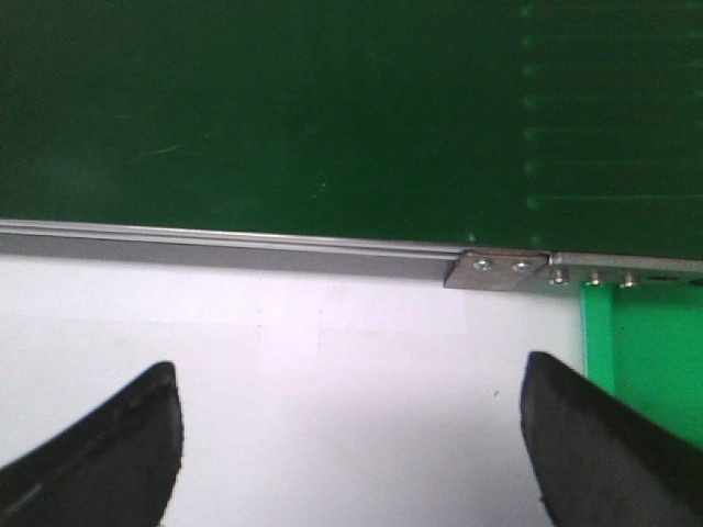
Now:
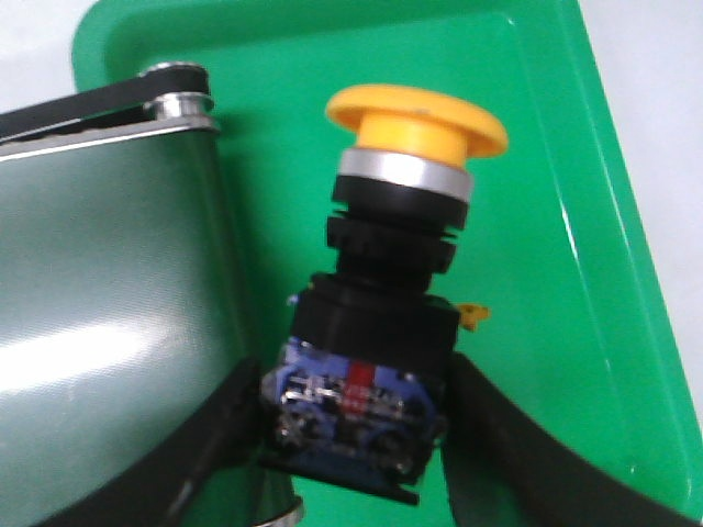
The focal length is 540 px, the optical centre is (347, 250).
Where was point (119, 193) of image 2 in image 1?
out of view
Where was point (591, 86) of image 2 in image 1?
out of view
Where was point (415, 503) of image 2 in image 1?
moved
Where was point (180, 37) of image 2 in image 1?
out of view
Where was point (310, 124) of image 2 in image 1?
out of view
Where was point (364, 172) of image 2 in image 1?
out of view
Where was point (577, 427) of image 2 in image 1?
out of view
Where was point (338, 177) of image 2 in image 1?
out of view
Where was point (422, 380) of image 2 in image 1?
moved
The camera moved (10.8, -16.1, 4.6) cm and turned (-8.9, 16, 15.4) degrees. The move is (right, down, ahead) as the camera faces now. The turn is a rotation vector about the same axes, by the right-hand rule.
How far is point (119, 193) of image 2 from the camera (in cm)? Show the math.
Same point in image 1: out of view, so can't triangulate
Estimated depth ~ 19.8 cm
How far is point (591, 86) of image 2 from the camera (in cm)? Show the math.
Same point in image 1: out of view, so can't triangulate
Estimated depth ~ 29.2 cm
